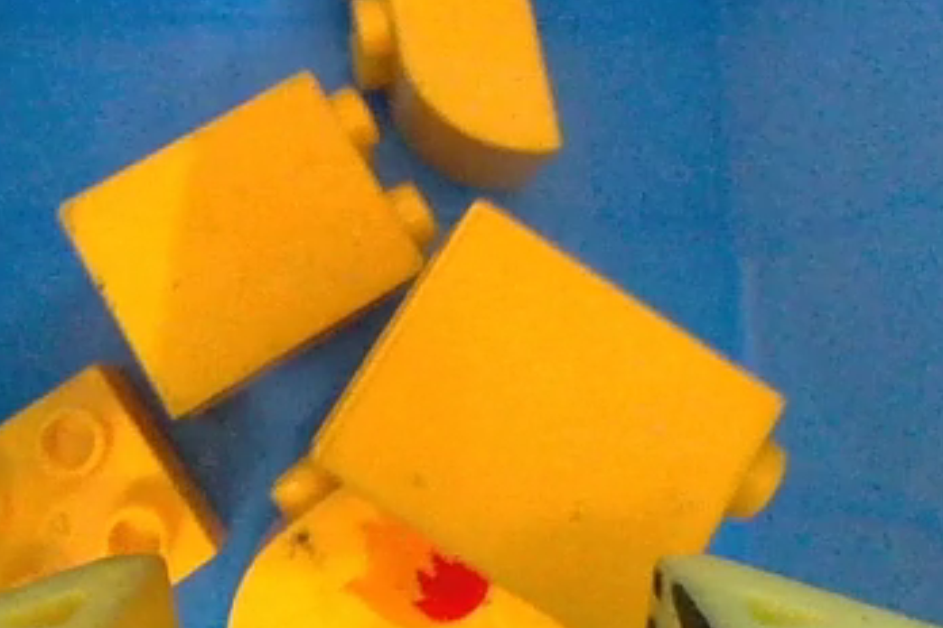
Question: Does the width of the yellow lego at (x=247, y=236) exceed 50 millimetres?
A: Yes
B: No
Answer: B

Question: depth from camera for the yellow lego at (x=247, y=236)
A: 210 millimetres
B: 141 millimetres
C: 64 millimetres
D: 95 millimetres
Answer: B

